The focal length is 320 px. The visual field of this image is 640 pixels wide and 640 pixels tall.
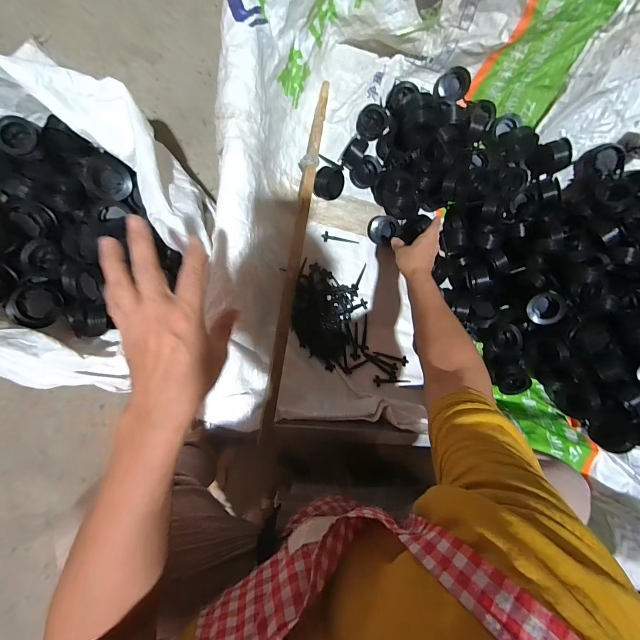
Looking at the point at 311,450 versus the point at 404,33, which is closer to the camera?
the point at 404,33

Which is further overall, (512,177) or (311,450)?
(311,450)

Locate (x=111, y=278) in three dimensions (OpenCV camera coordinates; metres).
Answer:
(-0.167, -0.033, 0.253)

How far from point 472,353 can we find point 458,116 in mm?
493

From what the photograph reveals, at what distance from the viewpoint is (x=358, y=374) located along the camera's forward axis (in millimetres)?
635

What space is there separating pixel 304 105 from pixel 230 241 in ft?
1.190

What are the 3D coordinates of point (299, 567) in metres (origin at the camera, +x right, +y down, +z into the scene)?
(-0.017, 0.204, 0.261)

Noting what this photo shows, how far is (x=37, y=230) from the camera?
0.491 m

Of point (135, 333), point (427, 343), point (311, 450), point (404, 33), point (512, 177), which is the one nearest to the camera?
point (135, 333)

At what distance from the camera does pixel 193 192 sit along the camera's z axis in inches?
19.47

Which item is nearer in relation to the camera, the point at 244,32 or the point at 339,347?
the point at 244,32

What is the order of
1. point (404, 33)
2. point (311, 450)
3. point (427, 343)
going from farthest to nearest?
point (311, 450)
point (404, 33)
point (427, 343)

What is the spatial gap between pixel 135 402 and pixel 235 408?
0.234 m

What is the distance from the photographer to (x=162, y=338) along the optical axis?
9.65 inches

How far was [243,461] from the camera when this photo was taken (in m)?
0.750

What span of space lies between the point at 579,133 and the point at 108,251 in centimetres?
84.6

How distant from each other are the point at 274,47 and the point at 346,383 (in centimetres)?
58.3

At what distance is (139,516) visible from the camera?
24.2cm

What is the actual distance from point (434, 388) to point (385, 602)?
22.5 centimetres

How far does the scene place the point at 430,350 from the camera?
41.8 centimetres

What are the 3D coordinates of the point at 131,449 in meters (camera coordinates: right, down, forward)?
(-0.140, 0.096, 0.235)

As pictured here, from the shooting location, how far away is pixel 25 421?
2.163 feet

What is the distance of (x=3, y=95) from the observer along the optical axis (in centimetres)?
47.0
